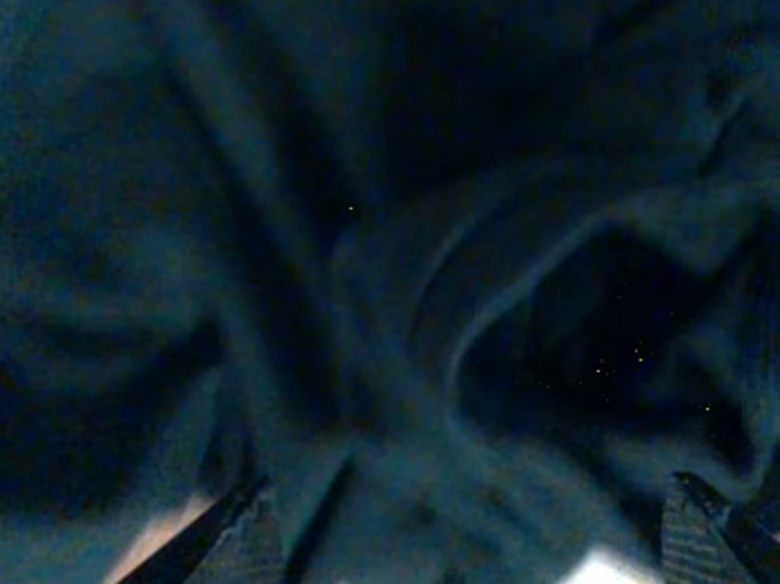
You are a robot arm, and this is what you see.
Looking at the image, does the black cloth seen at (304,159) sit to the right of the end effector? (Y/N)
N
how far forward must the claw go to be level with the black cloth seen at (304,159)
8.7 cm
